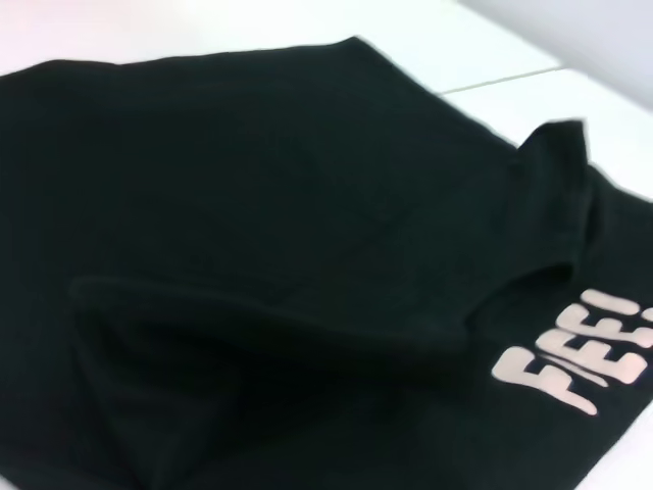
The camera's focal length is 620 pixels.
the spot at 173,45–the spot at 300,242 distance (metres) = 0.265
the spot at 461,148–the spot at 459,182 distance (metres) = 0.062
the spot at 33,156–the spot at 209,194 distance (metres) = 0.108
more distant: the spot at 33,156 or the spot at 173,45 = spot at 173,45
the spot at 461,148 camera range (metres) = 0.553
